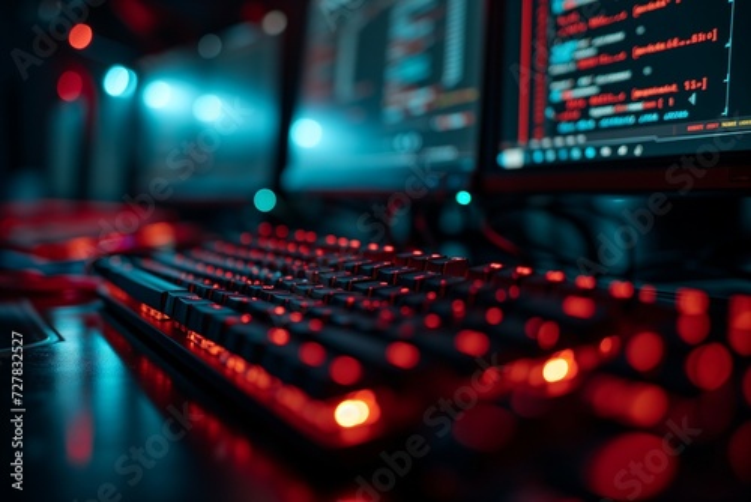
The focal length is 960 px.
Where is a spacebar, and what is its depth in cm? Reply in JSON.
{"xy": [137, 283], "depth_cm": 69.8}
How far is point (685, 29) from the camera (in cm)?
65.0
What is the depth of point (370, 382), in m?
0.498
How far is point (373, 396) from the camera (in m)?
0.497
